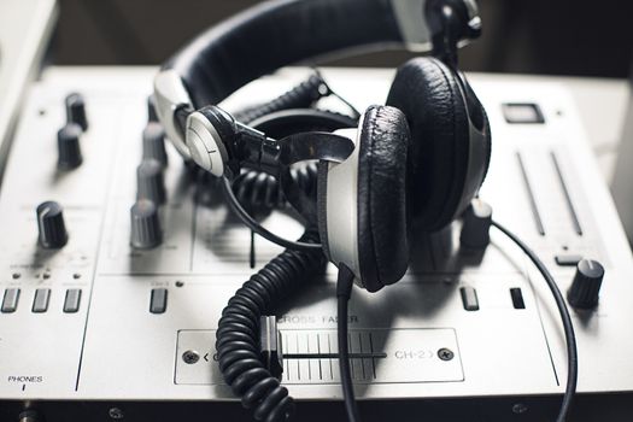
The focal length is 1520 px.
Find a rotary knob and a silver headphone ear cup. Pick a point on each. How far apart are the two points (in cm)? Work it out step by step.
Rotary knob: at (586, 285), depth ≈ 74.3 cm
Silver headphone ear cup: at (339, 207), depth ≈ 68.4 cm
Difference across the image ≈ 12.8 cm
Depth difference = 74.3 − 68.4 = 5.9 cm
Distance = √(difference across the image² + depth difference²) = √(12.8² + 5.9²) = 14.1 cm
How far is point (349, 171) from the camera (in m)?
0.68
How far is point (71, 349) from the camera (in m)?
0.72
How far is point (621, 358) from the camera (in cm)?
73.0
